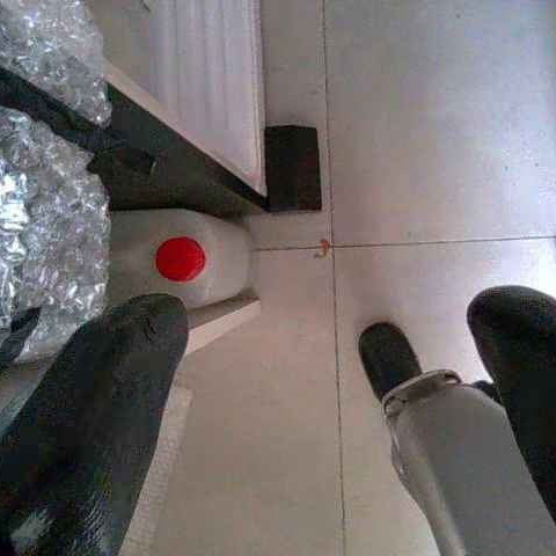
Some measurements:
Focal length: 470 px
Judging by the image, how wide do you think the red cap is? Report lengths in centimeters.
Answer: approx. 4.9 centimetres
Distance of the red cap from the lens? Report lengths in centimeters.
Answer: approx. 45.9 centimetres
